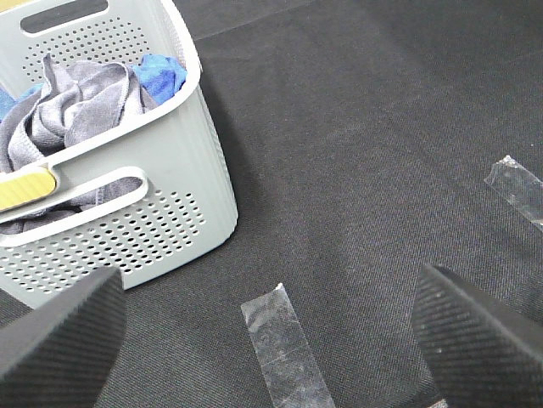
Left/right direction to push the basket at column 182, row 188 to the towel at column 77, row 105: left.
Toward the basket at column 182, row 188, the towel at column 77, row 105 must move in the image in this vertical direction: down.
